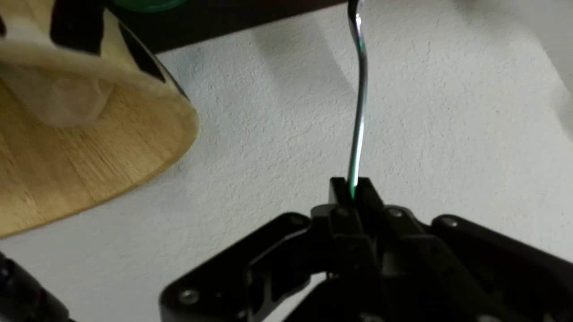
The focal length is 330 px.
From the camera, how far is point 211,146? Measure in centimeters. Digits only. -> 38.8
Of point 215,251 and point 130,78, which sits deeper in the scene? -> point 215,251
How distant is point 168,17 from point 534,179? Measure in centimeters. Digits only. -> 49.6
